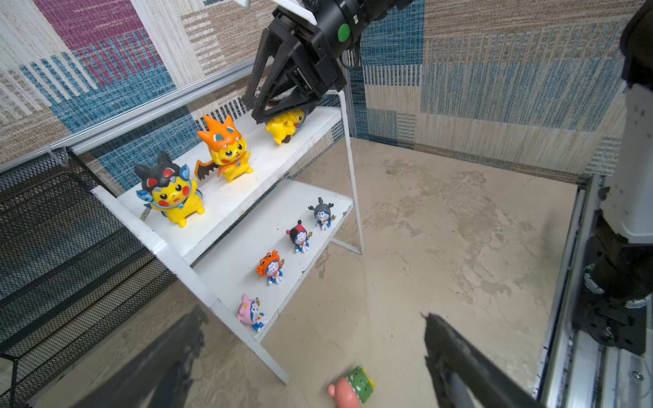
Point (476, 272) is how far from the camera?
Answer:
0.46 metres.
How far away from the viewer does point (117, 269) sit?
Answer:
0.56 metres.
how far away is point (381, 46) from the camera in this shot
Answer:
0.74 metres.
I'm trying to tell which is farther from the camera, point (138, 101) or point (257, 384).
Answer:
Point (138, 101).
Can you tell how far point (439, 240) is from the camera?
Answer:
0.53 metres.
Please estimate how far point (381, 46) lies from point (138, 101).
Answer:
0.70 metres.
